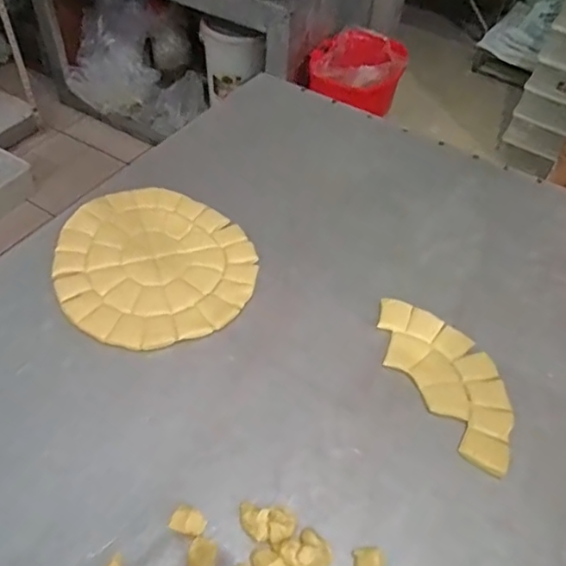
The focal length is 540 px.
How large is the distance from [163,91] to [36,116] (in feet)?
2.04

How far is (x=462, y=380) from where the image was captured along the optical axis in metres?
0.68

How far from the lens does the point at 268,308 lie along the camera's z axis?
29.07 inches

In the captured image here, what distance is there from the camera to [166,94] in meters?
2.50

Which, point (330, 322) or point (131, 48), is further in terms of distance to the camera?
point (131, 48)

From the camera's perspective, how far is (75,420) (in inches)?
24.56

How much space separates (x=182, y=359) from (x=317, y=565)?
29.3 cm

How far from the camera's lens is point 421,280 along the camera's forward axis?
80.1 cm

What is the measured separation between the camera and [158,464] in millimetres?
595

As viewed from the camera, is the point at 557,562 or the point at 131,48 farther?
the point at 131,48

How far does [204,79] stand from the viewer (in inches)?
96.22

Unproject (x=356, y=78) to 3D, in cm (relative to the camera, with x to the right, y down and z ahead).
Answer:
(26.3, -73.0, 190.7)

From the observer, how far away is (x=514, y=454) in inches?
24.90

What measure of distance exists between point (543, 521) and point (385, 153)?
0.66 meters

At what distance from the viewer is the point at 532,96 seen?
2356 millimetres

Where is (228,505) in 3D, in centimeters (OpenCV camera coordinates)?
(-5.9, 23.7, 57.2)

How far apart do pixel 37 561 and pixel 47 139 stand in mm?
2469

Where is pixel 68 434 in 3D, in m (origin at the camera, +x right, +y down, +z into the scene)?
(-0.245, 0.173, 0.611)

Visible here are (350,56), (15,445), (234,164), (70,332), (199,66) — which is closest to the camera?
(15,445)

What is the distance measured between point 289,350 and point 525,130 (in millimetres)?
2175

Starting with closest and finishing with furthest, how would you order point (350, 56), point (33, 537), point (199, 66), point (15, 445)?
1. point (33, 537)
2. point (15, 445)
3. point (350, 56)
4. point (199, 66)

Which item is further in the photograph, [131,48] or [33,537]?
[131,48]

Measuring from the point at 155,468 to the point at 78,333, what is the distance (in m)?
0.22
